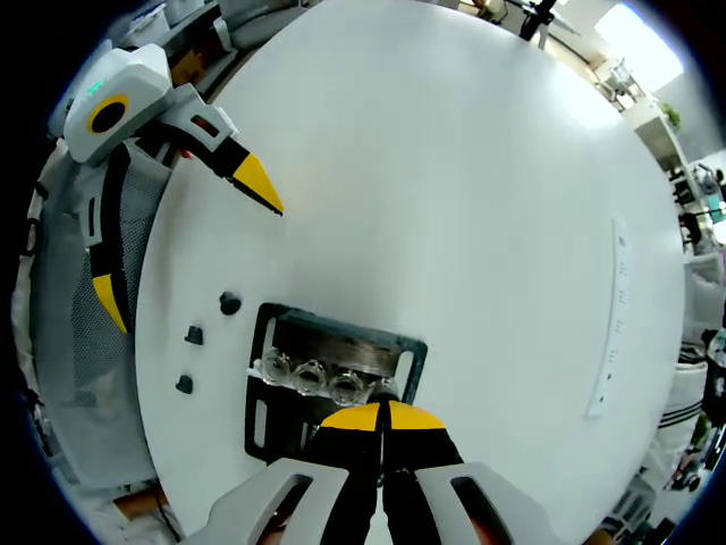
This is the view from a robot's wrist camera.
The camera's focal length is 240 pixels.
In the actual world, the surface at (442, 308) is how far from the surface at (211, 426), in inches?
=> 10.3 in.
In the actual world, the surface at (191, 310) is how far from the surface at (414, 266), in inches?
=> 8.4 in.
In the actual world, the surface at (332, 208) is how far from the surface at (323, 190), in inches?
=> 0.8 in.
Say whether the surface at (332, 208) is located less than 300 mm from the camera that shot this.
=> Yep.
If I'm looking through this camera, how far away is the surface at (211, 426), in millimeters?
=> 177 mm.
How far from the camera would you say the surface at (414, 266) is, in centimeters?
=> 19.4 cm.
